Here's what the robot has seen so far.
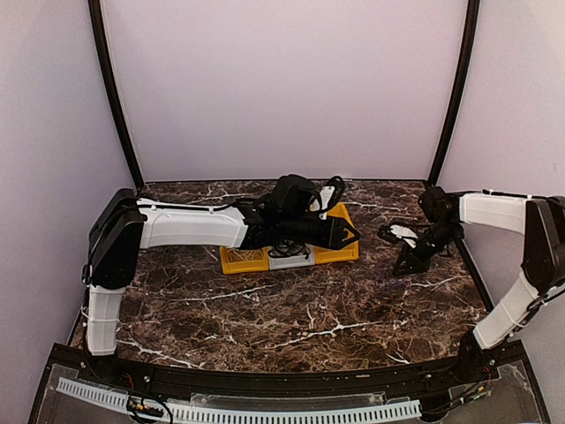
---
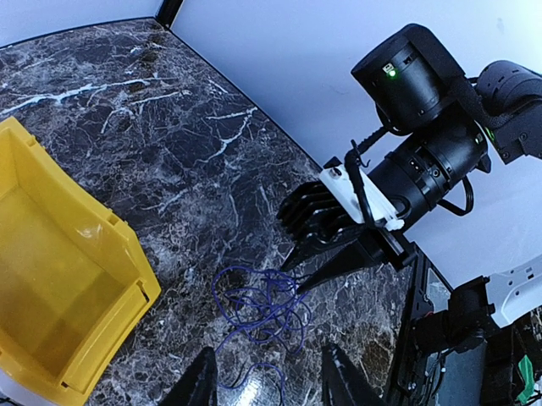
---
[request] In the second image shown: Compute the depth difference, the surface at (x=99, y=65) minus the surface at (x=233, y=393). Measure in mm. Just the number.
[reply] 111
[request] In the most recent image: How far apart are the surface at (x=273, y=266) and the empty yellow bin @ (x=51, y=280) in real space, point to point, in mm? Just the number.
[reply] 230
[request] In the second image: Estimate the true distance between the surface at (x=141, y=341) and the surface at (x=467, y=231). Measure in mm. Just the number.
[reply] 577
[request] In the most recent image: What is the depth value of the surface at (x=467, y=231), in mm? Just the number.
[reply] 478
